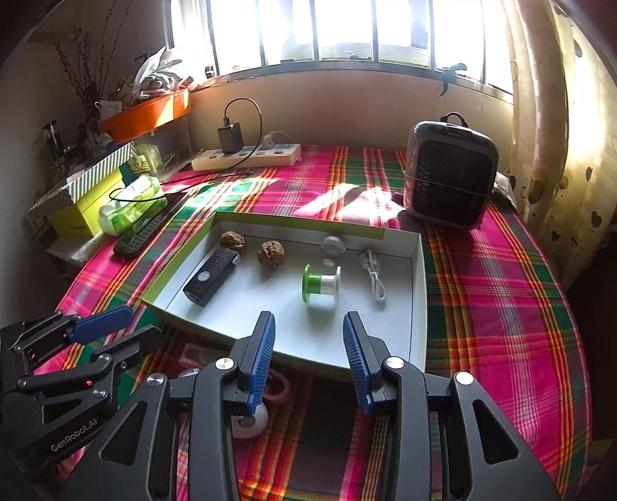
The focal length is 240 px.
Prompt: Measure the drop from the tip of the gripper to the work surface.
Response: around 6.5 centimetres

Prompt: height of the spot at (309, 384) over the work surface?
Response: around 0.0 centimetres

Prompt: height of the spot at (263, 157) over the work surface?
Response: around 2.0 centimetres

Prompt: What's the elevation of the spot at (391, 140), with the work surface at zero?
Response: around 1.8 centimetres

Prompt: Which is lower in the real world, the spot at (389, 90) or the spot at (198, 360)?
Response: the spot at (198, 360)

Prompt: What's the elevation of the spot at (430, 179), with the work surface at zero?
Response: around 6.7 centimetres

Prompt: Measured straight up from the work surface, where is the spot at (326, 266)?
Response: around 0.0 centimetres

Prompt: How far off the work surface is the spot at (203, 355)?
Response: around 2.1 centimetres

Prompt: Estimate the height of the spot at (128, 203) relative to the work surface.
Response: around 4.0 centimetres

